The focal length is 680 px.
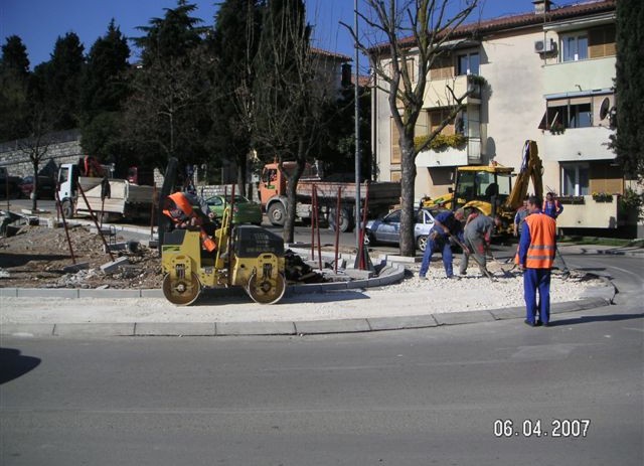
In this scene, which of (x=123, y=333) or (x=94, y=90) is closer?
(x=123, y=333)

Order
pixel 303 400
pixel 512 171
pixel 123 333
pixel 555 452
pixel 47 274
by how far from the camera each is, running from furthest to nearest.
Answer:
pixel 512 171 > pixel 47 274 > pixel 123 333 > pixel 303 400 > pixel 555 452

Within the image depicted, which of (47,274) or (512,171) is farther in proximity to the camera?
(512,171)

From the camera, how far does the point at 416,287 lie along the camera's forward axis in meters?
13.2

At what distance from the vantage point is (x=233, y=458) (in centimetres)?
502

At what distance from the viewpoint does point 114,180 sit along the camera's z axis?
90.6 feet

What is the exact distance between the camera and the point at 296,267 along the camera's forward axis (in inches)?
505

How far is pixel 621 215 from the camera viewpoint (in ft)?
97.1

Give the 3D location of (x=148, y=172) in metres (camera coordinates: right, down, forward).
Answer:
(-11.95, -4.16, 47.09)

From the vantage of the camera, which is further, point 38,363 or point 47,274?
point 47,274

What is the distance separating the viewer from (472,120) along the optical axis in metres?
35.0

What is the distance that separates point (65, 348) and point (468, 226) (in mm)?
8874

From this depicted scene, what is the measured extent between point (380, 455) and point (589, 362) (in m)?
3.80

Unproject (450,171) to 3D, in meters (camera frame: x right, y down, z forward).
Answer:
(6.85, -3.28, 36.53)

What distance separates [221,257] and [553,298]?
239 inches

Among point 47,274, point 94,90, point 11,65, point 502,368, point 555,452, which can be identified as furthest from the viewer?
point 11,65

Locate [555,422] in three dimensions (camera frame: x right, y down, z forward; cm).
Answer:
(199, 161, 582)

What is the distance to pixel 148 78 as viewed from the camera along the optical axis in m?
37.6

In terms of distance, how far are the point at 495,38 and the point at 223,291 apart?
27.2 meters

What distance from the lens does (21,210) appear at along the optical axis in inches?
1297

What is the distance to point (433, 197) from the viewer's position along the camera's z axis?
36594 mm

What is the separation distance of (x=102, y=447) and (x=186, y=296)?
564 cm

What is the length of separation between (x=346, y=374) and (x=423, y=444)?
6.97 feet
